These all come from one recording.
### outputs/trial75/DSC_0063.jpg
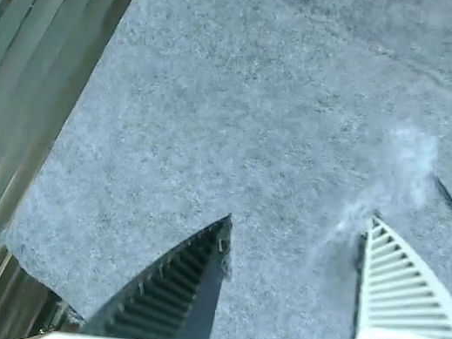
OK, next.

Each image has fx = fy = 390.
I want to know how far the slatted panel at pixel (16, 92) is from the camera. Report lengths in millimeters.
386 mm
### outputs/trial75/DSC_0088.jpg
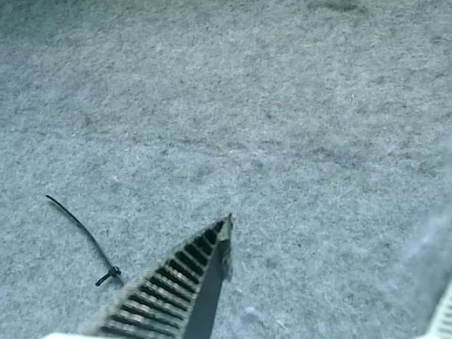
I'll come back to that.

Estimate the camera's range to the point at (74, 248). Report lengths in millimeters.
235 mm
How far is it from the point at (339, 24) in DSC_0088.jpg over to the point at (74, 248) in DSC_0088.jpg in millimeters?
218 mm
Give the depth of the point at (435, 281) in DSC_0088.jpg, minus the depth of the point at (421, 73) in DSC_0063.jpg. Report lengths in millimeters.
-84 mm
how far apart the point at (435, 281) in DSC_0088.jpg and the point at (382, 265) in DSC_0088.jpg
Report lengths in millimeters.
23 mm
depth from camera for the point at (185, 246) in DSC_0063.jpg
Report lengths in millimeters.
118 mm
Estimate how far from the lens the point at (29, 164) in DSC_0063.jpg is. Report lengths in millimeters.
386 mm
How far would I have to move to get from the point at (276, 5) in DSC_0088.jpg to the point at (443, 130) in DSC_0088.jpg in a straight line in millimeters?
148 mm
